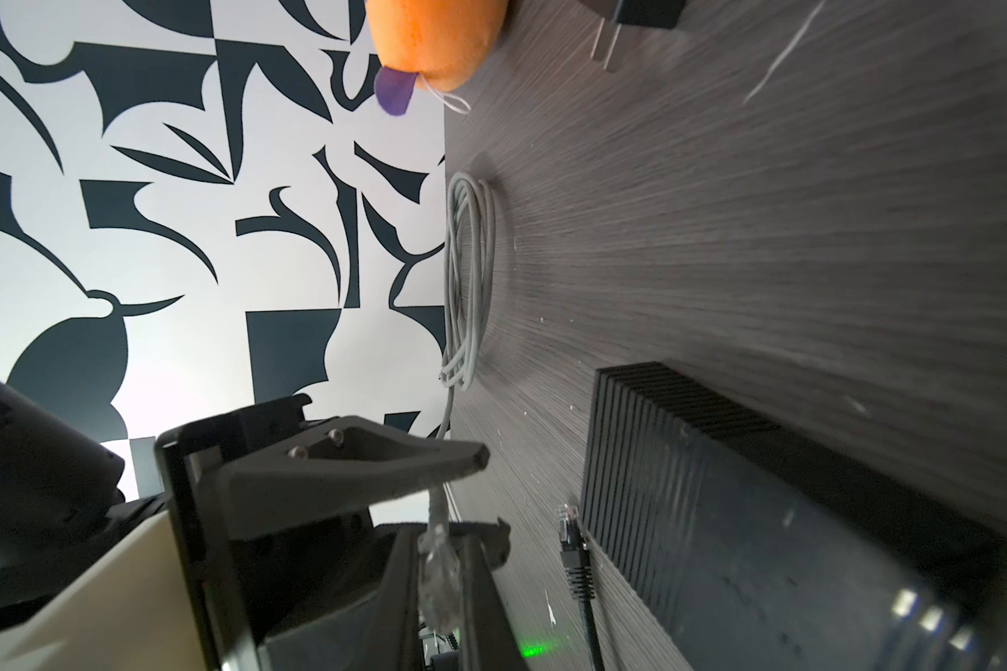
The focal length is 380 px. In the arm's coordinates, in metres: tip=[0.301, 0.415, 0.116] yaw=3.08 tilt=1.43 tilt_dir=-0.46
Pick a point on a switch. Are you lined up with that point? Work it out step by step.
Switch: pixel (748, 523)
Going straight down, the gripper lands at: (443, 553)
Gap right in the image ≈ 0.017 m
Gap up in the image ≈ 0.010 m
Image right, in the arm's axes = (cos(yaw), sin(yaw)) = (cos(3.08), sin(3.08)) = (-0.998, 0.062)
Image up, in the arm's axes = (-sin(yaw), cos(yaw)) = (-0.062, -0.998)
Move = gap right * image right + gap up * image up = 0.017 * (-0.998, 0.062) + 0.010 * (-0.062, -0.998) = (-0.018, -0.009) m
New position = tip + move = (0.301, 0.415) + (-0.018, -0.009) = (0.283, 0.406) m
Distance to move = sqrt((-0.018)^2 + (-0.009)^2) = 0.02012 m
Lined up (within 0.02 m)? 0.02012 >= 0.02, so no
